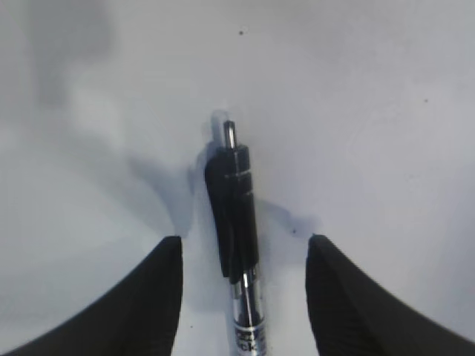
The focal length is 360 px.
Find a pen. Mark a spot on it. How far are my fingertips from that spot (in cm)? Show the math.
Where the fingertips would meet: pixel (244, 261), depth ≈ 12.0 cm
Pen: pixel (228, 178), depth ≈ 12.1 cm
Forward = object depth - fingertip depth = 12.1 - 12.0 = 0.1 cm
Right of the fingertips ≈ -0.6 cm
Down from the fingertips ≈ -2.7 cm
Straight-line distance = √(forward² + right² + down²) = √(0.1² + (-0.6)² + (-2.7)²) = 2.8 cm
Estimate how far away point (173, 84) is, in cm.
12.2
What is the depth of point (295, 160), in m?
0.130
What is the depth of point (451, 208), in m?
0.135
